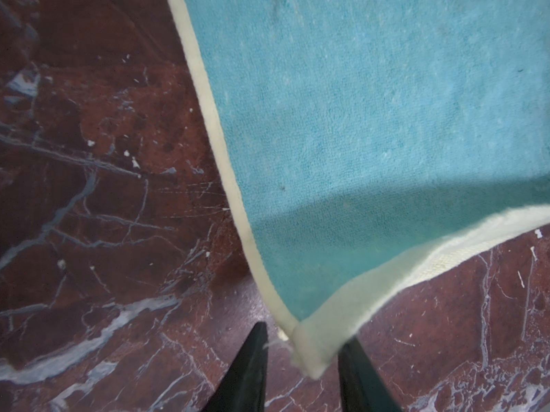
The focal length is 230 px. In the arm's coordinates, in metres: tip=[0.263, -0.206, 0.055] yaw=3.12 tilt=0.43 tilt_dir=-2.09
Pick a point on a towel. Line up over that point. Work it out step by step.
Towel: at (403, 143)
Going straight down, the gripper lands at: (288, 300)
Error right in the image ≈ 0.070 m
Error up in the image ≈ 0.082 m
Image right, in the arm's axes = (cos(yaw), sin(yaw)) = (cos(3.12), sin(3.12)) = (-1.000, 0.022)
Image up, in the arm's axes = (-sin(yaw), cos(yaw)) = (-0.022, -1.000)
Move = error right * image right + error up * image up = 0.070 * (-1.000, 0.022) + 0.082 * (-0.022, -1.000) = (-0.072, -0.080) m
New position = tip + move = (0.263, -0.206) + (-0.072, -0.080) = (0.191, -0.286) m
Length of the move = sqrt((-0.072)^2 + (-0.080)^2) = 0.108 m
Lined up already (within 0.02 m)? 0.108 >= 0.02, so no
